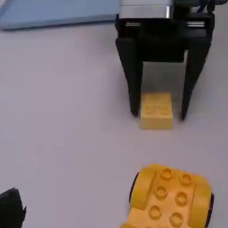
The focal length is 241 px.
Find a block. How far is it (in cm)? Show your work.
Position in the image: (156, 112)
Endpoints: (140, 111), (172, 111)
Apparent size = 172 - 140 = 32 px
Actual size ~ 3.2 cm
Depth = focal length * actual size / apparent size = 241 * 3.2 / 32 = 24.1 cm
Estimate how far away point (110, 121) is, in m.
0.264
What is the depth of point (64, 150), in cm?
24.0
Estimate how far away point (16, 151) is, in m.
0.241
